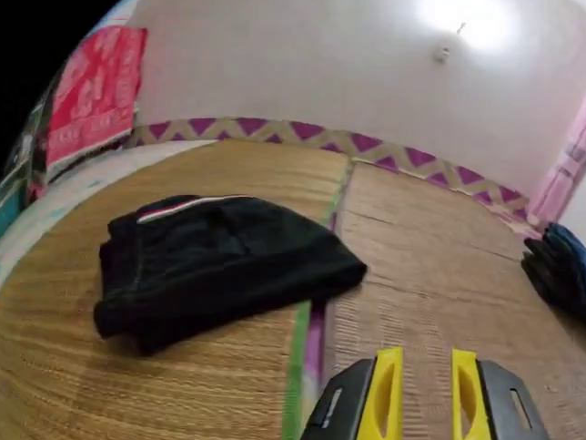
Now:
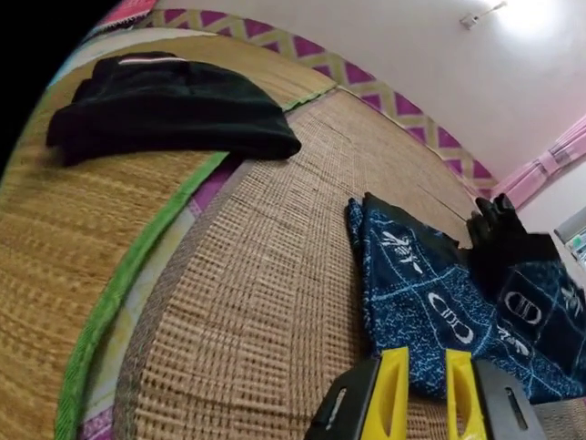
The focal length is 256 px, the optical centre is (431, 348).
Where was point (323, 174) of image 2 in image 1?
[394, 283]
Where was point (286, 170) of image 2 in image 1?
[364, 296]
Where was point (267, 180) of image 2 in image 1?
[356, 315]
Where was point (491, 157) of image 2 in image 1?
[515, 178]
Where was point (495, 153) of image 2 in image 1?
[517, 174]
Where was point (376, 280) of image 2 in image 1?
hidden
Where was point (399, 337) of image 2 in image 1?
hidden
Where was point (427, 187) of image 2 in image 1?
[475, 242]
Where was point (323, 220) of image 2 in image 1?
[417, 337]
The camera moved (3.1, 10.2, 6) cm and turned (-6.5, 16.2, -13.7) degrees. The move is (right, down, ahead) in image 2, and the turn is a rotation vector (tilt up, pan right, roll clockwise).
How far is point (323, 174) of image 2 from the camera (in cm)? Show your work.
In image 1: (394, 283)
Lens distortion: too large to triangulate
Depth ≈ 37.2 cm
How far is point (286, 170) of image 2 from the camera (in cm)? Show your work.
In image 1: (364, 296)
Lens distortion: too large to triangulate
Depth ≈ 30.1 cm
